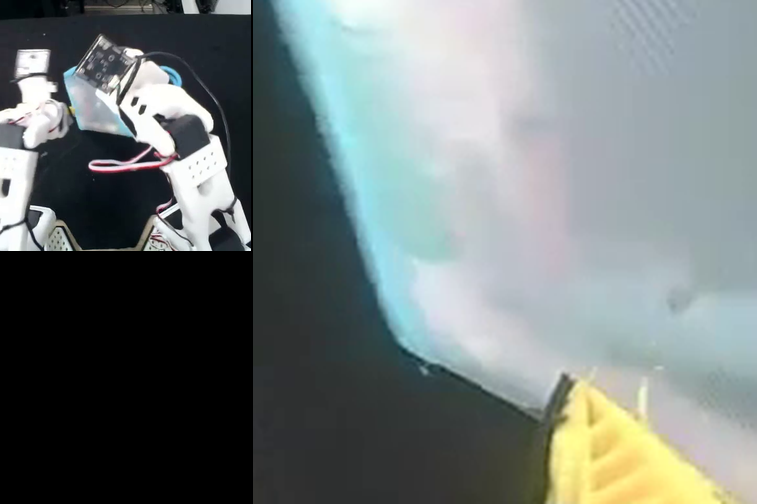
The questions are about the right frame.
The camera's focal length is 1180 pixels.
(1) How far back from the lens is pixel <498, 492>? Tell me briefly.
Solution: Close to 25.4 cm.
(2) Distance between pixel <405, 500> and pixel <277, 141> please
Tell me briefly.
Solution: Just about 8.3 cm.
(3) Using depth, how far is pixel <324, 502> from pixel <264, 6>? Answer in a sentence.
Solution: I'd say 11.2 cm.
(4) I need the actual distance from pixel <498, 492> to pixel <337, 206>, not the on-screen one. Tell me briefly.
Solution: Somewhere around 7.1 cm.
